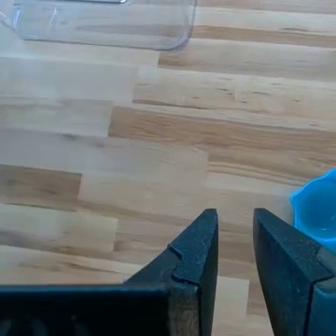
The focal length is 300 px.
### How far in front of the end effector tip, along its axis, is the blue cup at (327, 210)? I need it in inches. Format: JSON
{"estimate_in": 6.5}

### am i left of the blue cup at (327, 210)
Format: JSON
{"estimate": true}

